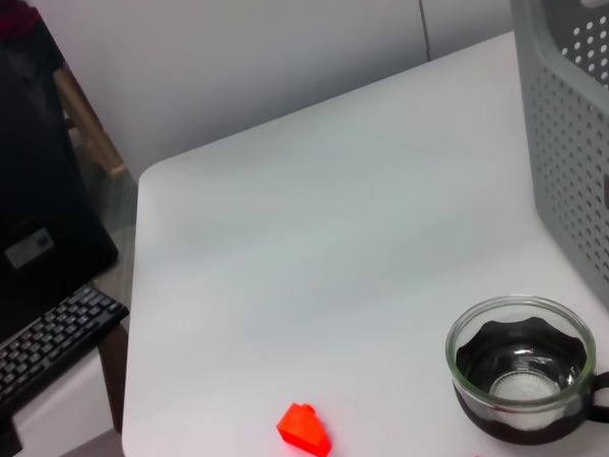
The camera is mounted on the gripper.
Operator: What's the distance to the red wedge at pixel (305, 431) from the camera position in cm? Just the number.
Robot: 35.7
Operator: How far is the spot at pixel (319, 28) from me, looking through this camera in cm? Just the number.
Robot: 69.1
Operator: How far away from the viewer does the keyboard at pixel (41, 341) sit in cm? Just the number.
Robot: 81.1
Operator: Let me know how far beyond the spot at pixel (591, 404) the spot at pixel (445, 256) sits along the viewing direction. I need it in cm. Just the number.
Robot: 13.8
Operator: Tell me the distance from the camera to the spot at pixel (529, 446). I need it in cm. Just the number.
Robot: 32.4
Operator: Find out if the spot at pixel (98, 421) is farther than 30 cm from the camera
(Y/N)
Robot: Y
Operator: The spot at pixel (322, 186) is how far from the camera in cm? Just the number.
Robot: 57.3
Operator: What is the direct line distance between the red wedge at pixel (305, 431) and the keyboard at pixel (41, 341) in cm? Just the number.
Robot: 56.9
